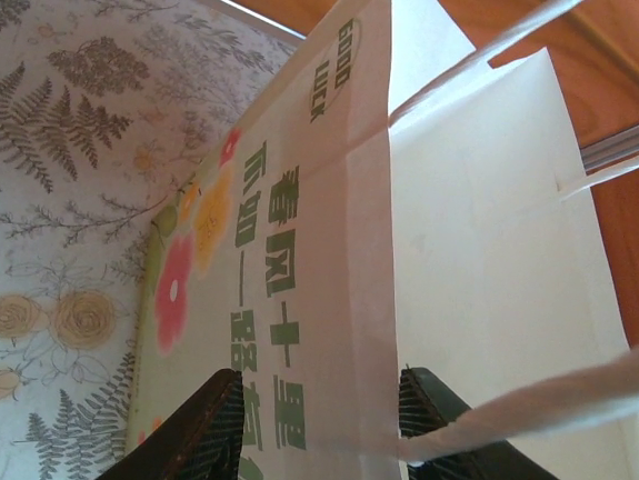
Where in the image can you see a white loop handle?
[537,409]

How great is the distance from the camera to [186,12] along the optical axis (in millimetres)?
415

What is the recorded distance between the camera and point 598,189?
2.788 feet

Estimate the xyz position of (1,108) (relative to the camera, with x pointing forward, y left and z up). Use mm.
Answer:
(295, 221, 92)

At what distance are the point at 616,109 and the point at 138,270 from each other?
817 mm

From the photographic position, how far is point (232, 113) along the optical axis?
1.354 feet

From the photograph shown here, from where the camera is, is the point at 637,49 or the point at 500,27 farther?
the point at 637,49

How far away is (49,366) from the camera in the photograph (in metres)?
0.269

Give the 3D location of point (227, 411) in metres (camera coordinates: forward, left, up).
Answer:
(0.080, 0.017, -0.032)

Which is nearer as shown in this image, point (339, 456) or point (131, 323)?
point (339, 456)

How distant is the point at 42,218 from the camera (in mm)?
291

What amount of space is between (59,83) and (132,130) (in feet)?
0.197

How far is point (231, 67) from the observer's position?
429 millimetres

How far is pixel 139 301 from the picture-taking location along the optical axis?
313mm

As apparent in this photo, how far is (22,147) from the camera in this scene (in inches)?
11.67

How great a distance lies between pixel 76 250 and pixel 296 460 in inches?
10.03

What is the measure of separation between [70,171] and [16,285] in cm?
8.8

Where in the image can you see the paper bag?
(481, 251)

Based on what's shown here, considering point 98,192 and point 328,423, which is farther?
point 98,192
